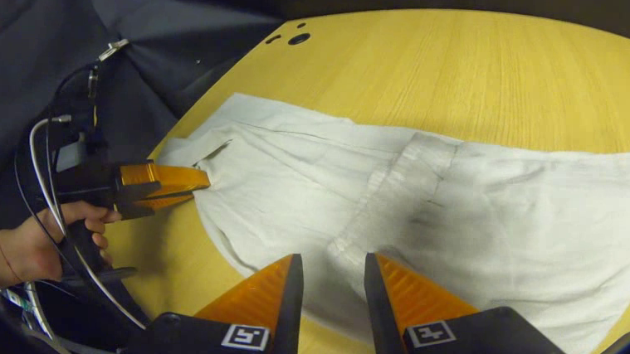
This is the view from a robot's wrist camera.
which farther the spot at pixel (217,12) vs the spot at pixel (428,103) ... the spot at pixel (217,12)
